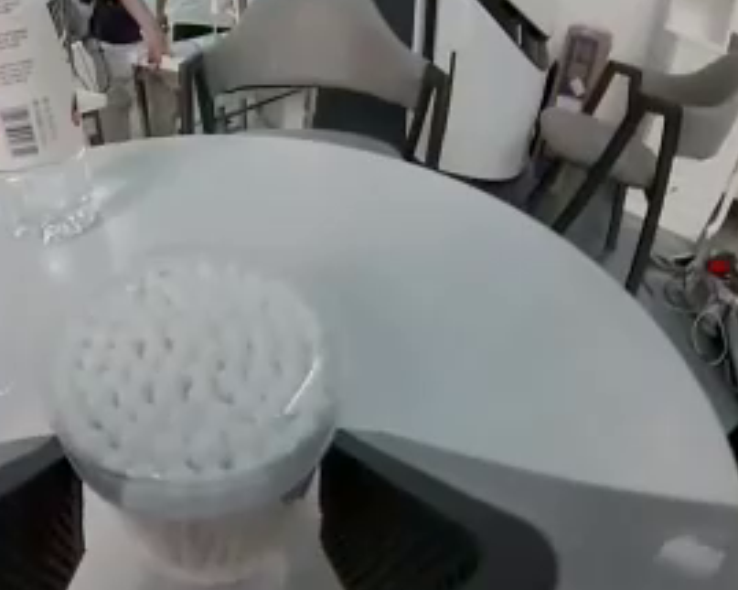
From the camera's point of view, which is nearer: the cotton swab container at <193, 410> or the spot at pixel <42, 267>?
cotton swab container at <193, 410>
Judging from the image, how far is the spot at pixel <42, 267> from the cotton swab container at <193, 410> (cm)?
17.7
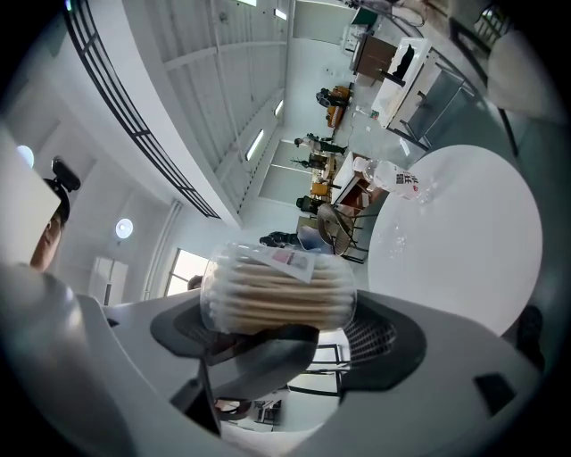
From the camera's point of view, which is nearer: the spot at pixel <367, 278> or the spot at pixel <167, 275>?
spot at pixel <367, 278>
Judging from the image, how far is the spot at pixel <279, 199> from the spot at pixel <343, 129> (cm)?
351.7
